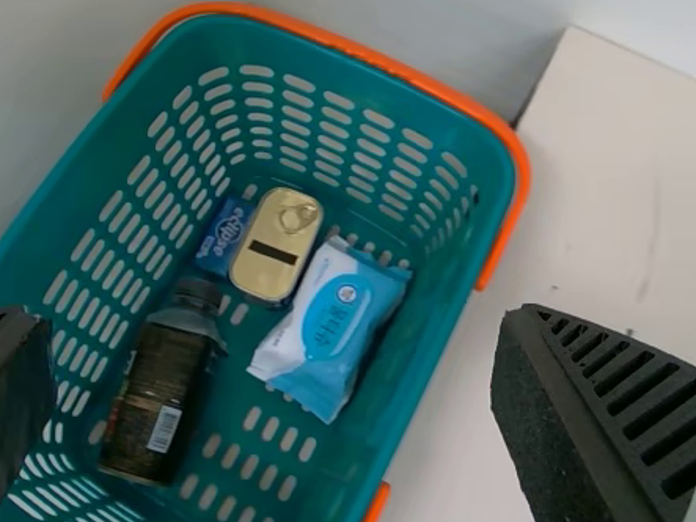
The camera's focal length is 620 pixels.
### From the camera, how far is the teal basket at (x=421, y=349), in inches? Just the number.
14.1

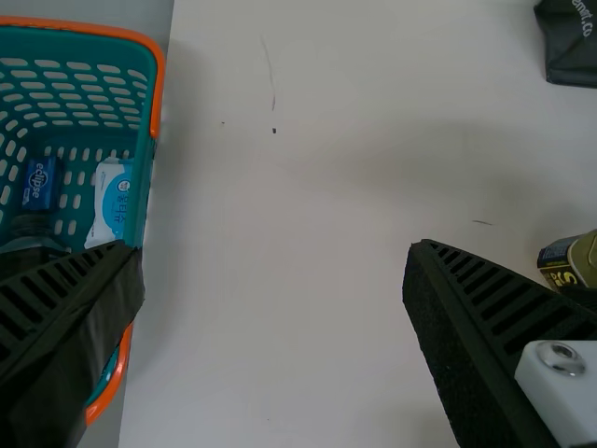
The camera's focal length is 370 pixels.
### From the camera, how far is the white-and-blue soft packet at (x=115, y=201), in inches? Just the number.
18.2

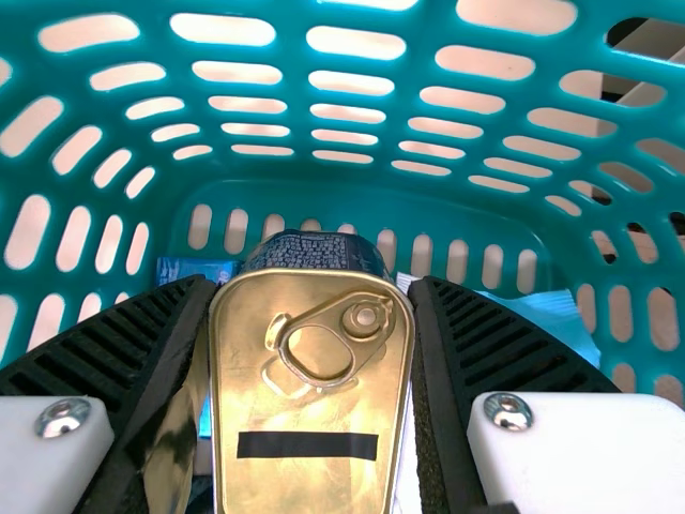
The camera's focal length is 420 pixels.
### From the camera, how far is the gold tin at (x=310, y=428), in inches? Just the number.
4.4

